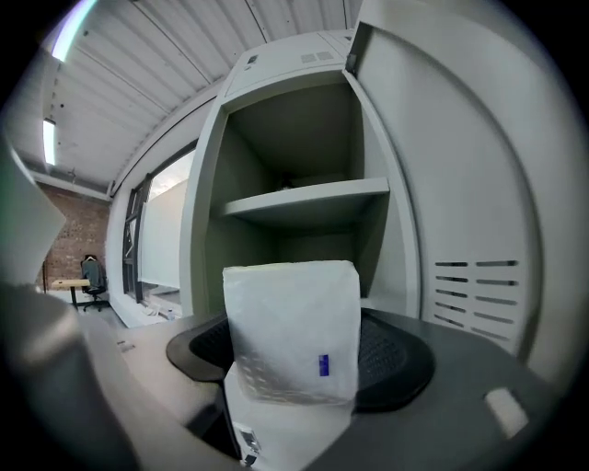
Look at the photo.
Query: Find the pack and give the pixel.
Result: x=294, y=331
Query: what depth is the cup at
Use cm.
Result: no cup visible
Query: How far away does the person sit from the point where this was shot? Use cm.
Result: no person visible
